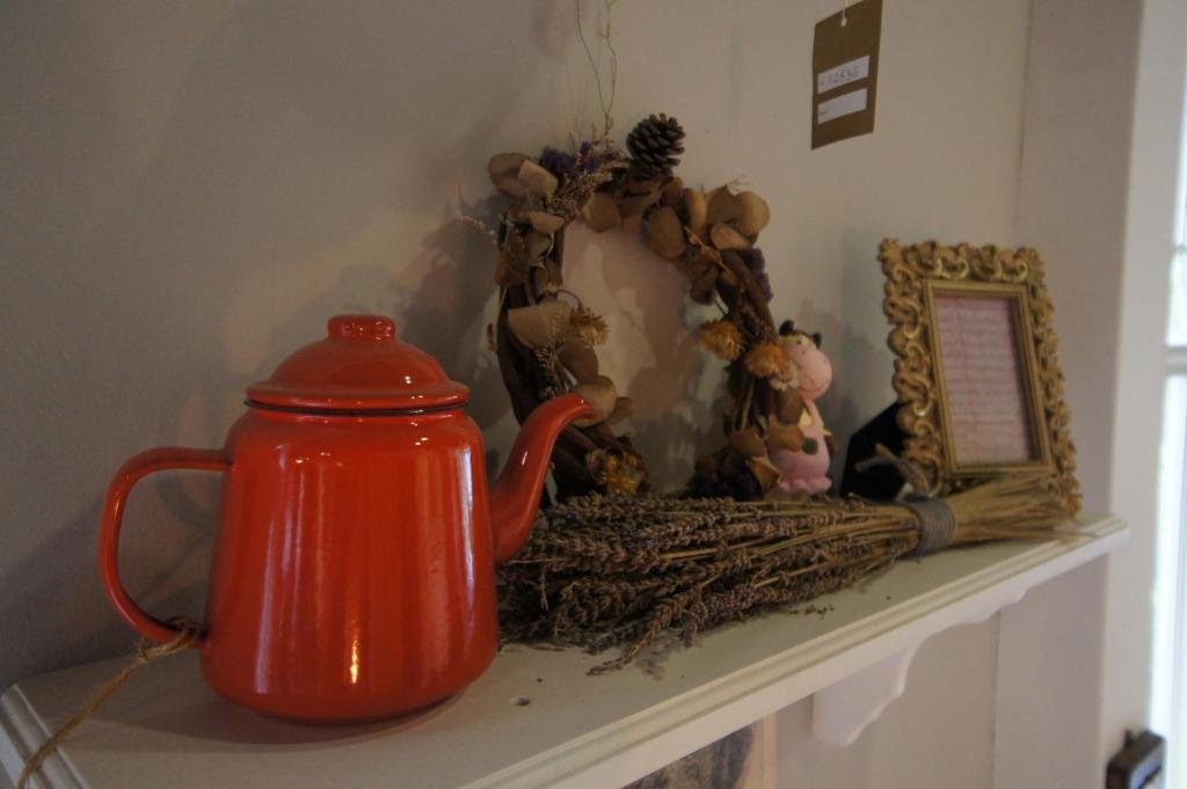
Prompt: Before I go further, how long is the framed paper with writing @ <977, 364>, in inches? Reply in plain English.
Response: The length of the framed paper with writing @ <977, 364> is about 10.1 inches.

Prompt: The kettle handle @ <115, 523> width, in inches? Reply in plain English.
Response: A gripper closing on the kettle handle @ <115, 523> needs an opening of about 2.2 inches.

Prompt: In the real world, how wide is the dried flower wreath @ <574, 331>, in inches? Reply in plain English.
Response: The estimated width of the dried flower wreath @ <574, 331> is 7.7 inches.

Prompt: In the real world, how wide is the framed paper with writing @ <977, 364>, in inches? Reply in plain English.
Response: The real width of the framed paper with writing @ <977, 364> is roughly 5.6 inches.

